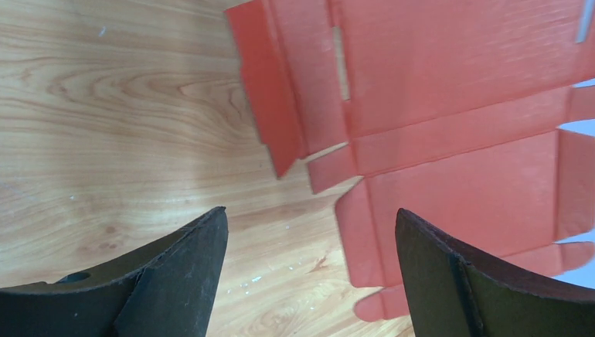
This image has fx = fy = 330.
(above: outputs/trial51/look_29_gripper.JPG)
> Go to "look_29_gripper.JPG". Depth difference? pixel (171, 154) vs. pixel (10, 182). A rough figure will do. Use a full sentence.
The additional distance from the camera to pixel (171, 154), beyond pixel (10, 182), is 5 centimetres.
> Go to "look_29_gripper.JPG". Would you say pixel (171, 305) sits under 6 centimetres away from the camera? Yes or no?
No
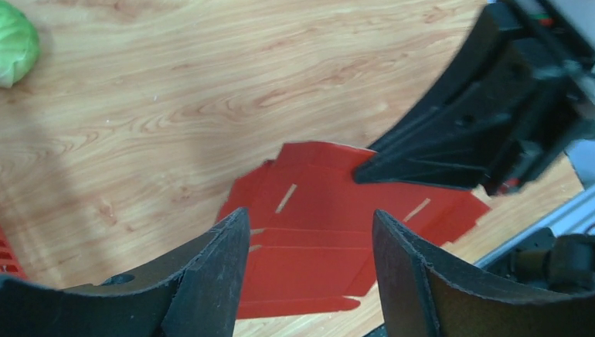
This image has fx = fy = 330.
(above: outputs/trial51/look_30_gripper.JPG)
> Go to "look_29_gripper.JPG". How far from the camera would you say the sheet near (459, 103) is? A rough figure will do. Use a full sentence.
In camera coordinates, the sheet near (459, 103) has a depth of 17 centimetres.
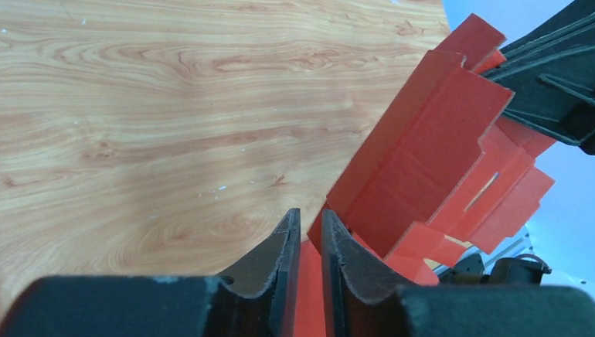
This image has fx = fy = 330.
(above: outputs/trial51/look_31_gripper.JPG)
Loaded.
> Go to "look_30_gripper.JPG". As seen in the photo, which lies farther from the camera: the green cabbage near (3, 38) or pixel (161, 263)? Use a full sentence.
As for the green cabbage near (3, 38) and pixel (161, 263), the farther away is the green cabbage near (3, 38).
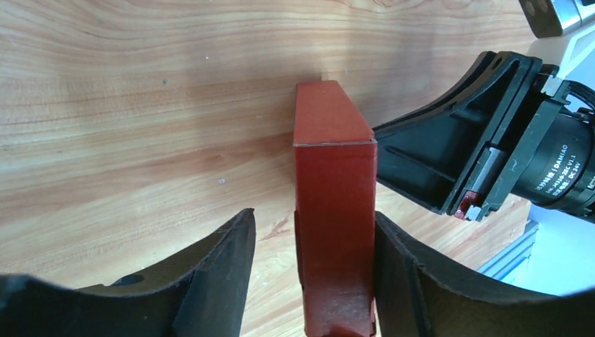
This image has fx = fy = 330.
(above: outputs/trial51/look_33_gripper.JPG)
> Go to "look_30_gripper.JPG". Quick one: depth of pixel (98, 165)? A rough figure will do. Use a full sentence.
The camera sees pixel (98, 165) at a depth of 42 centimetres.
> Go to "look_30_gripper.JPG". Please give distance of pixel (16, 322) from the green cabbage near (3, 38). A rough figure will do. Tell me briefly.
Straight-line distance, pixel (16, 322) to the green cabbage near (3, 38): 45 centimetres.
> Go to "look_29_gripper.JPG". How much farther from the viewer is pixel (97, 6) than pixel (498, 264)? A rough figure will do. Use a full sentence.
Relative to the camera, pixel (97, 6) is deeper than pixel (498, 264) by 13 centimetres.
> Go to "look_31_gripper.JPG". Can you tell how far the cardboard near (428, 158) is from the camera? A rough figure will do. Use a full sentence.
The z-distance from the camera to the cardboard near (428, 158) is 13 centimetres.
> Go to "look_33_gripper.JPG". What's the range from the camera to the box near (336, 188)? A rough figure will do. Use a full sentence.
The camera sees the box near (336, 188) at a depth of 10 centimetres.
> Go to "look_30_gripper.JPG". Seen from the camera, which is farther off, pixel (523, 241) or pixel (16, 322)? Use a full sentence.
Comparing how far pixel (523, 241) and pixel (16, 322) are from the camera, the farther is pixel (523, 241).
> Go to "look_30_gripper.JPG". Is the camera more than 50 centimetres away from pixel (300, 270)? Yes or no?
No
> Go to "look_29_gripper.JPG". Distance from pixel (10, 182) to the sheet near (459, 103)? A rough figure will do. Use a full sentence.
Going straight from the sheet near (459, 103) to pixel (10, 182) covers 25 centimetres.
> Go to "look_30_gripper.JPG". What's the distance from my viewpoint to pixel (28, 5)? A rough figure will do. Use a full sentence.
Looking through the camera, pixel (28, 5) is about 44 centimetres away.
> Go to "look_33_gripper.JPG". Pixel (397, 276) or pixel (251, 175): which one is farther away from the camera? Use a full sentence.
Between pixel (397, 276) and pixel (251, 175), the greater distance from the camera belongs to pixel (251, 175).
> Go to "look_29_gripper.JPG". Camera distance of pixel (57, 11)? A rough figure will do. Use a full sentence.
The photo places pixel (57, 11) at a depth of 21 centimetres.
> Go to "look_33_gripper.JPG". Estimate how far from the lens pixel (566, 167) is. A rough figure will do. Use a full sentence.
Looking through the camera, pixel (566, 167) is about 18 centimetres away.
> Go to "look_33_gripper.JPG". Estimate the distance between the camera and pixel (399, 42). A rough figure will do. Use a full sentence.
Looking through the camera, pixel (399, 42) is about 26 centimetres away.
